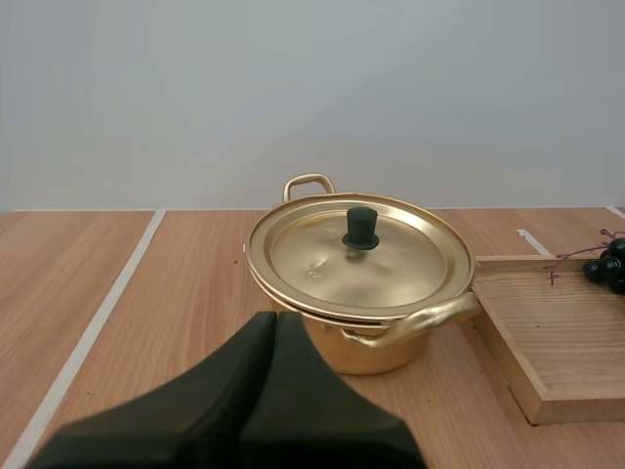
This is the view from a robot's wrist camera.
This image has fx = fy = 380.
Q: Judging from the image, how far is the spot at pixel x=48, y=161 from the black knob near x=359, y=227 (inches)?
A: 15.4 in
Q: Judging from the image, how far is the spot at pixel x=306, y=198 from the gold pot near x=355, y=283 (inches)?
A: 4.8 in
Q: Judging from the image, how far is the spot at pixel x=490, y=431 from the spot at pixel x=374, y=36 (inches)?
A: 14.5 in
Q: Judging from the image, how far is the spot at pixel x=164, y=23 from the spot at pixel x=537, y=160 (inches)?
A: 18.2 in
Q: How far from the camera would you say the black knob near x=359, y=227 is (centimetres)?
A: 27.2 cm
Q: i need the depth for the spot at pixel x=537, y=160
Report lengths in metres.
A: 0.483 m
